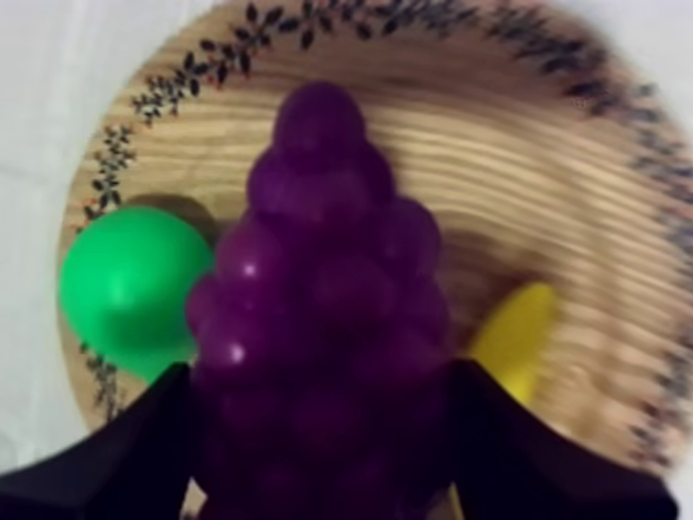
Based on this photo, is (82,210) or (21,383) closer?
(82,210)

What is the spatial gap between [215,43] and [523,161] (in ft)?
0.439

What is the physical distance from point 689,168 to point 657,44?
0.173 feet

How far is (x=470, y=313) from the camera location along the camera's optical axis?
21.3 centimetres

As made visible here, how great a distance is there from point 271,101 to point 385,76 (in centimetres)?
4.7

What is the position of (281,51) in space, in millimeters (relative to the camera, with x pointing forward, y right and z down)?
(204, -26, -84)

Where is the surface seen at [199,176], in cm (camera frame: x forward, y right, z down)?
(22.1, -6.2, -3.6)

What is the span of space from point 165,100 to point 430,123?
11.3 cm

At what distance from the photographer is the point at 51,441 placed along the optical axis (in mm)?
271

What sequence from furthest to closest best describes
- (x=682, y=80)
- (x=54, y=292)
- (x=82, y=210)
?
(x=54, y=292)
(x=82, y=210)
(x=682, y=80)

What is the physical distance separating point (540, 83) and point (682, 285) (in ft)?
0.327

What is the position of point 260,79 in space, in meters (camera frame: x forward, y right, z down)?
(0.208, -0.035, -0.073)

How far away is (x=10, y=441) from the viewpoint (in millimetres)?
280

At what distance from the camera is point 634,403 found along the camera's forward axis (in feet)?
0.657

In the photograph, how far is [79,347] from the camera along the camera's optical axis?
0.245m

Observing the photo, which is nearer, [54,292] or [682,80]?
[682,80]

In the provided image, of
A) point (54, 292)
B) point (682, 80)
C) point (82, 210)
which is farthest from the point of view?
point (54, 292)

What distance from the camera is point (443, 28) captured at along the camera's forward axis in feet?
0.621

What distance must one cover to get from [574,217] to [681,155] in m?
0.052

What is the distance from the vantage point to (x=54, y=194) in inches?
9.56

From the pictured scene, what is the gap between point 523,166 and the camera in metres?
0.197

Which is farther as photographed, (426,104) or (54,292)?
(54,292)

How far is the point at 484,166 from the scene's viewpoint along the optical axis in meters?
0.201
